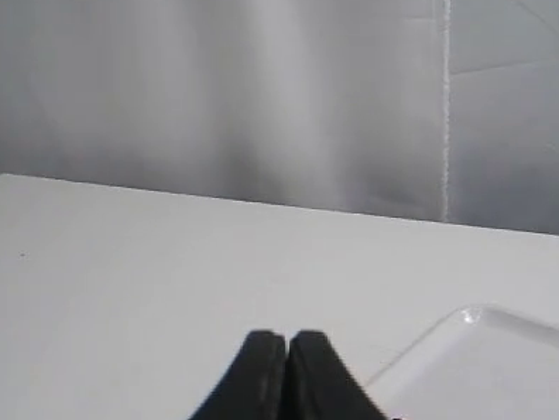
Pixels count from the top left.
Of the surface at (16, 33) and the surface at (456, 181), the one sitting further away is the surface at (16, 33).
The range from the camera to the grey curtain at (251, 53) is 91.1 cm.
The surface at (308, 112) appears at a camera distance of 91.4 cm.
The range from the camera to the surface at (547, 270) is 65.9 cm.
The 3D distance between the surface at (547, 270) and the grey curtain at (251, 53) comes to 46.3 cm.
